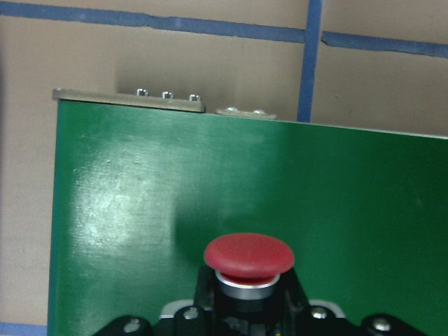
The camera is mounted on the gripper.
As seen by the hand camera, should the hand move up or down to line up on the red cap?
Up.

